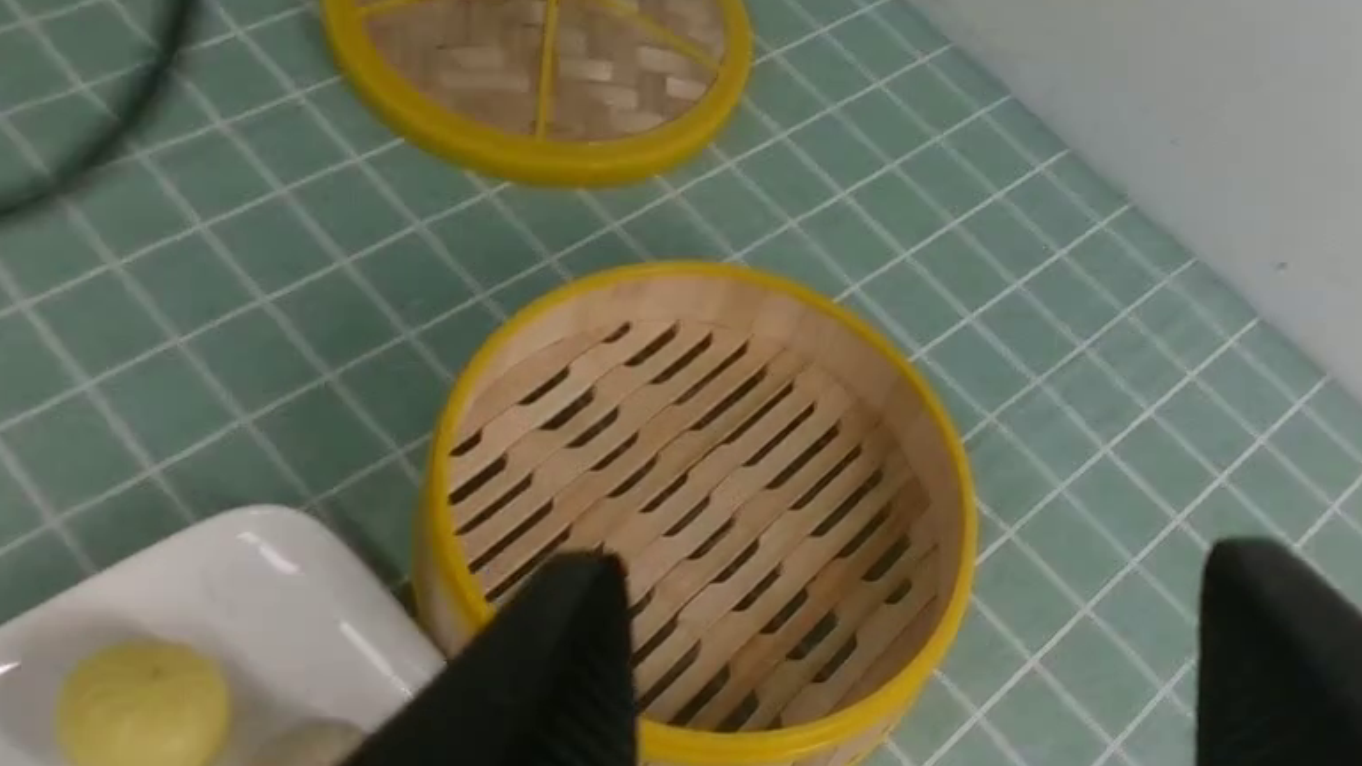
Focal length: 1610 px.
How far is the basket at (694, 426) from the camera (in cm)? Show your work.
Actual span ≈ 22.2 cm
Edge pixels: (484, 345), (912, 701)
Span in pixels = √((912 − 484)² + (701 − 345)²) = 557 px
Distance from the camera = focal length × actual span / span in pixels = 1610 × 22.2 / 557 = 64.2 cm
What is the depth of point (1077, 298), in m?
0.88
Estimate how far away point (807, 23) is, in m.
0.96
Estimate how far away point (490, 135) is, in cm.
79.7
